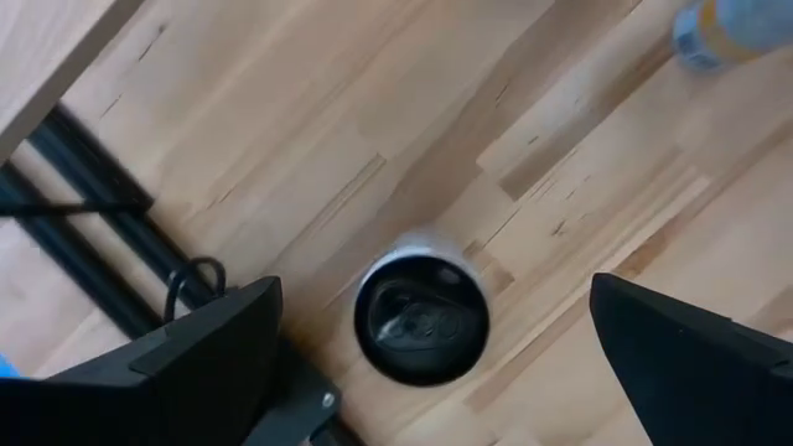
the thin black post at (56, 236) distance (gripper tips)	35 cm
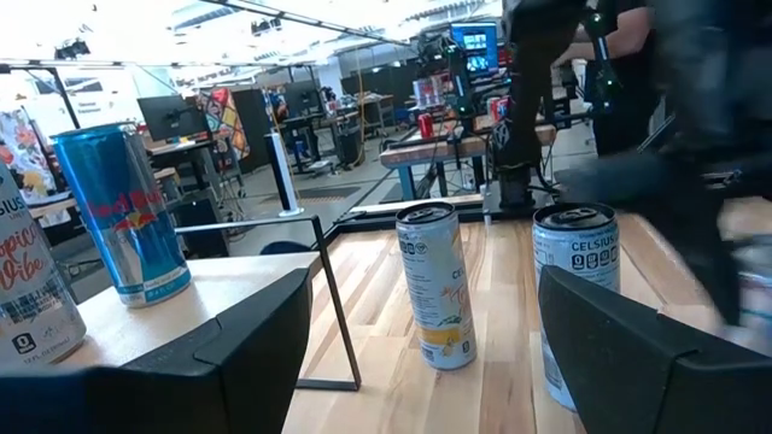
the slim can at (41, 321) distance (gripper tips)	26 cm
